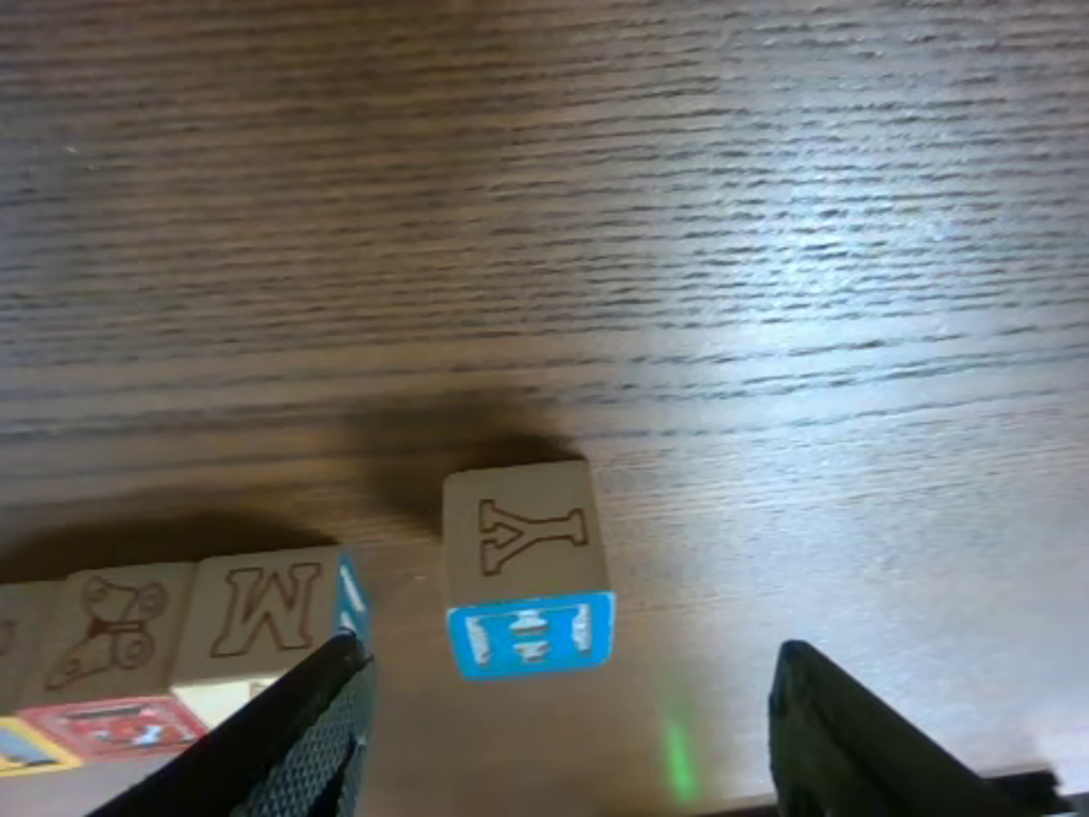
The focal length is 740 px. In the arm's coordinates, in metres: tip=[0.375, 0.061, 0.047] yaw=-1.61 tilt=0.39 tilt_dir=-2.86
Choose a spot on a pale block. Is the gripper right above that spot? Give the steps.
Pale block: at (532, 600)
Going straight down, the gripper lands at: (528, 378)
Gap right in the picture ≈ -0.003 m
Gap up in the picture ≈ -0.020 m
Picture right, in the arm's axes = (cos(yaw), sin(yaw)) = (cos(-1.61), sin(-1.61)) = (-0.039, -0.999)
Picture up, in the arm's axes = (-sin(yaw), cos(yaw)) = (0.999, -0.039)
Move = gap right × picture right + gap up × picture up = -0.003 × (-0.039, -0.999) + (-0.020) × (0.999, -0.039) = (-0.020, 0.004) m
Goal = tip + move = (0.375, 0.061) + (-0.020, 0.004) = (0.355, 0.065) m
Length of the move = √((-0.020)² + 0.004²) = 0.02040 m
Lined up (within 0.02 m)? 0.02040 ≥ 0.02, so no
